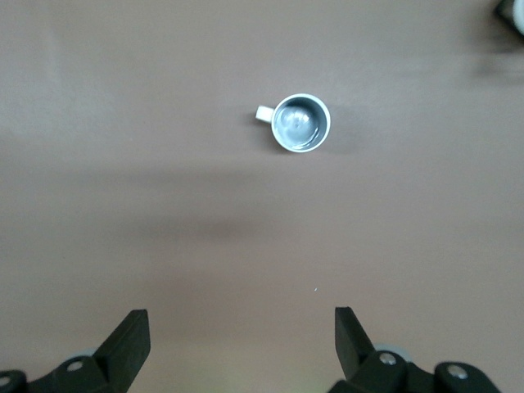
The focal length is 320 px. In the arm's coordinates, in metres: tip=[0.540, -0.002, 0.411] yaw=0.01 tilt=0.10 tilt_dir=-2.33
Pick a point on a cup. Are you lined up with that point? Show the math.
Cup: at (299, 120)
Where the gripper would land: (271, 187)
Offset right in the picture ≈ 0.048 m
Offset up in the picture ≈ 0.115 m
Picture right, in the arm's axes = (cos(yaw), sin(yaw)) = (cos(0.01), sin(0.01)) = (1.000, 0.010)
Picture up, in the arm's axes = (-sin(yaw), cos(yaw)) = (-0.010, 1.000)
Move = offset right × picture right + offset up × picture up = 0.048 × (1.000, 0.010) + 0.115 × (-0.010, 1.000) = (0.047, 0.115) m
New position = tip + move = (0.540, -0.002) + (0.047, 0.115) = (0.587, 0.113) m
Length of the move = √(0.047² + 0.115²) = 0.124 m
Lined up (within 0.02 m)? 0.124 ≥ 0.02, so no
